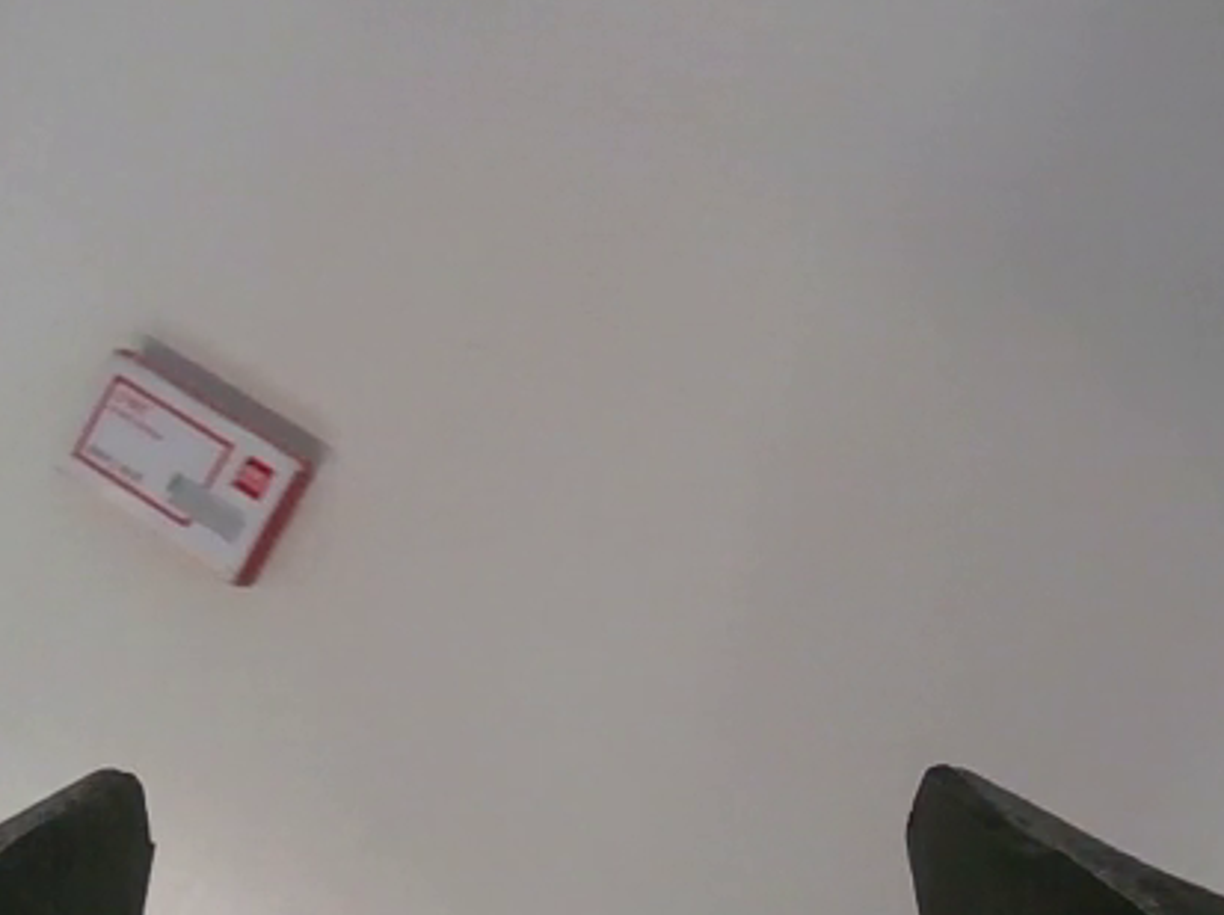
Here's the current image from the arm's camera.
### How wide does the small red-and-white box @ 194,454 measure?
I'd put it at 0.05m.

